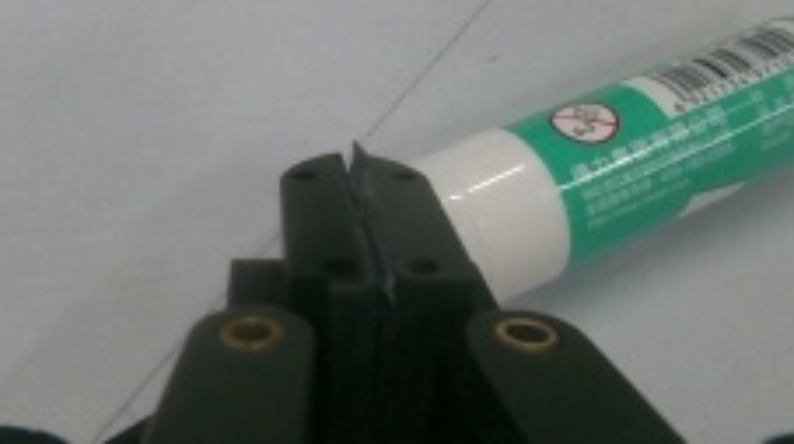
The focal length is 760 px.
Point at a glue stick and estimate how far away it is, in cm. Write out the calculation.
Pixel: (575, 180)
Edges: (653, 69), (712, 200)
Span in the image = sqrt((712 - 653)**2 + (200 - 69)**2) = 144 px
Physical span ~ 2.3 cm
Distance = focal length * physical span / span in the image = 760 * 2.3 / 144 = 12.1 cm
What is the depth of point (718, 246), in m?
0.135
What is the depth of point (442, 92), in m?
0.143
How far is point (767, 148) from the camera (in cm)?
11.8
